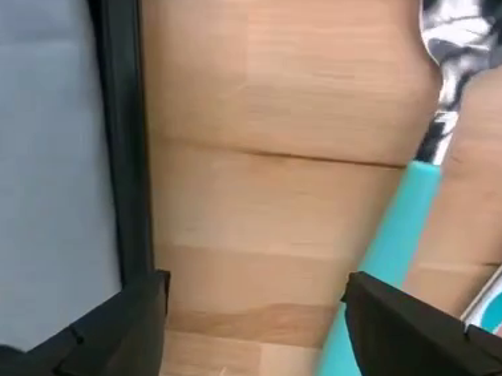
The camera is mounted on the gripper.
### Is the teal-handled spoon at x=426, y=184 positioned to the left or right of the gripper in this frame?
Should be right.

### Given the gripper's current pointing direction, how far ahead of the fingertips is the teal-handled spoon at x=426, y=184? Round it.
Estimated 4cm.

